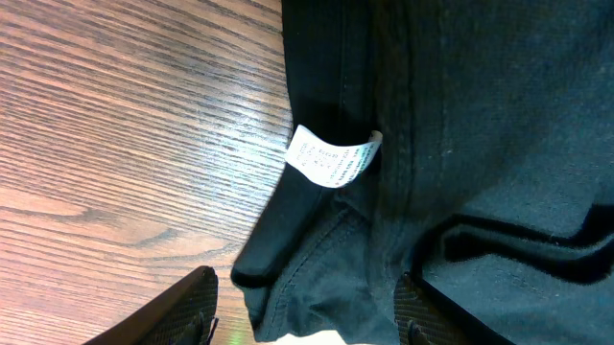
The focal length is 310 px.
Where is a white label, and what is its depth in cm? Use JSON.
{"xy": [331, 164], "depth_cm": 11.1}
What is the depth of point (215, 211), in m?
0.14
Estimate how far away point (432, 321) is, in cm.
6.9
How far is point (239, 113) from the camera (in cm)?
11.5
